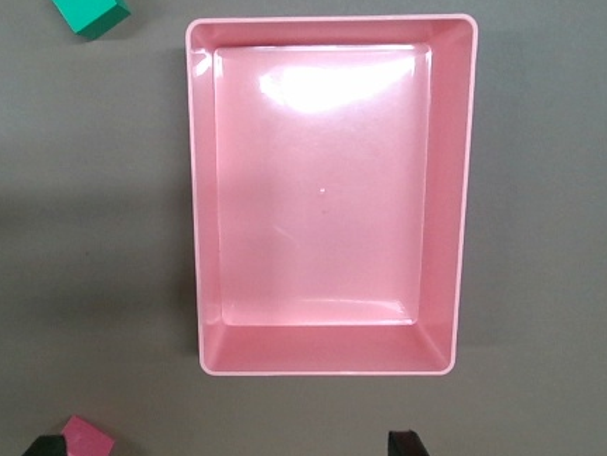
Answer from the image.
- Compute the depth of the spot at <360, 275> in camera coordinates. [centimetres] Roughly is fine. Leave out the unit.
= 60
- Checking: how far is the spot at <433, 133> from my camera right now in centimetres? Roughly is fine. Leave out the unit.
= 56
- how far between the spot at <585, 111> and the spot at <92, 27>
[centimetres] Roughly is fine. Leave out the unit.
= 50
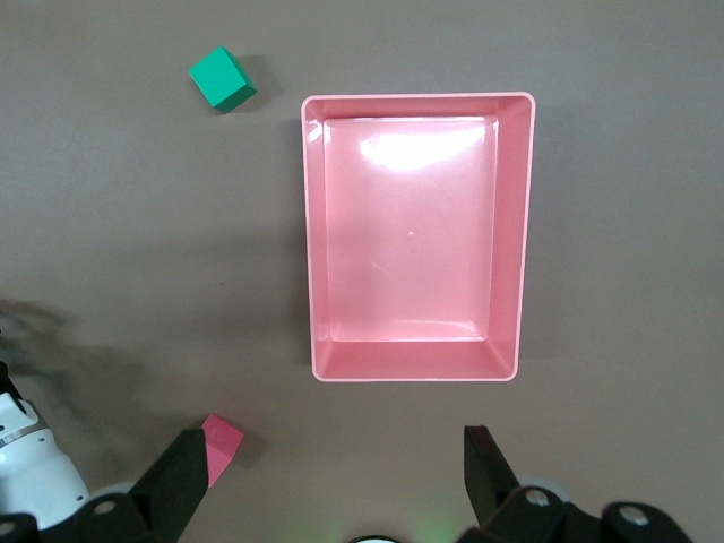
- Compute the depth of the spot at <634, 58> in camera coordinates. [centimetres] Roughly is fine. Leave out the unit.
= 52
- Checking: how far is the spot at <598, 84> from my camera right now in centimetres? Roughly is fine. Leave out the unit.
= 53
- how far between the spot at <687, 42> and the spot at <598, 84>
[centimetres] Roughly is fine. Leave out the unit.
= 11
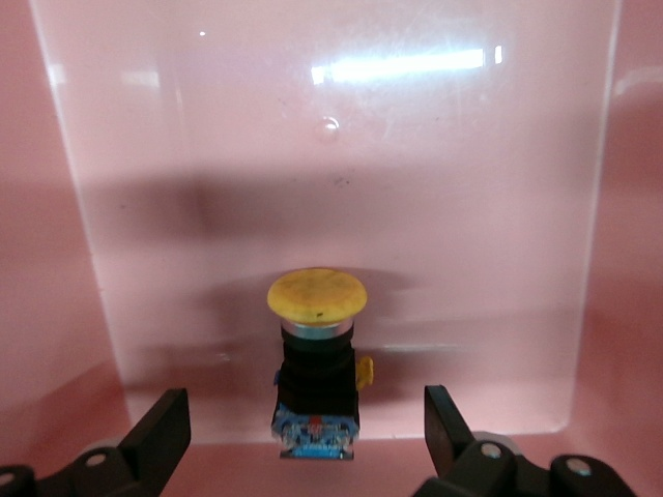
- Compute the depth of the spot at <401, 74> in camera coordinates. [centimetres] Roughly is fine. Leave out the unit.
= 15
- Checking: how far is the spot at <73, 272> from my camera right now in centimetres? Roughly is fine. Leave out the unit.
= 17
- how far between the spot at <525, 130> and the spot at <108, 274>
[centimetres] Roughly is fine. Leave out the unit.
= 19
